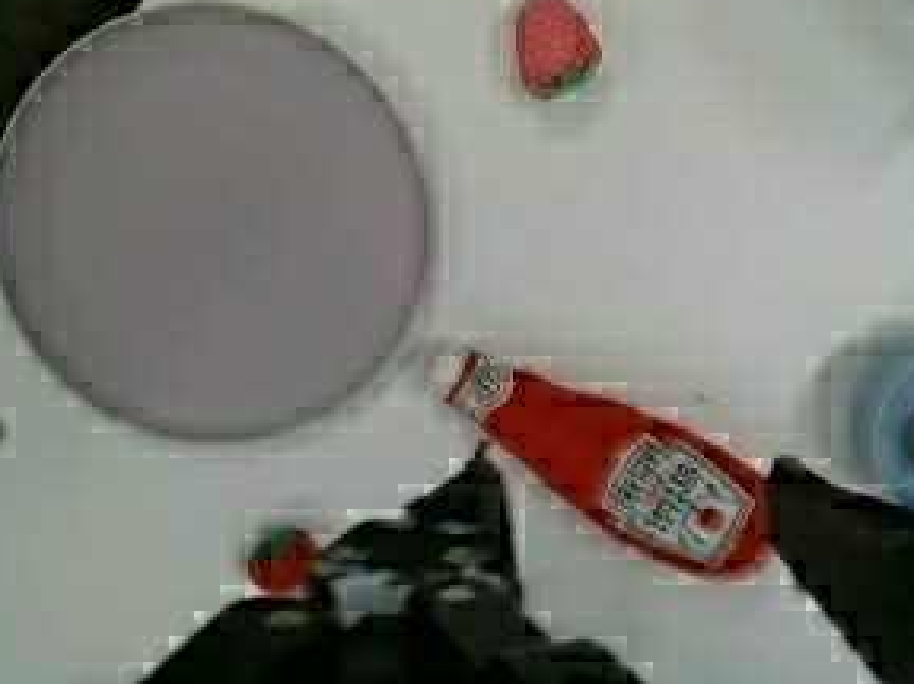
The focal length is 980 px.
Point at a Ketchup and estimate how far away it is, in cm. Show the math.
Position in the image: (616, 462)
Opposite edges: (587, 514), (638, 411)
Apparent size = √((638 − 587)² + (514 − 411)²) = 115 px
Physical size ≈ 6.5 cm
Distance from the camera = focal length × physical size / apparent size = 980 × 6.5 / 115 = 55.4 cm
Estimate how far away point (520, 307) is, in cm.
60.1
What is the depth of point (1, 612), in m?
0.593
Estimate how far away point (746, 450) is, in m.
0.605
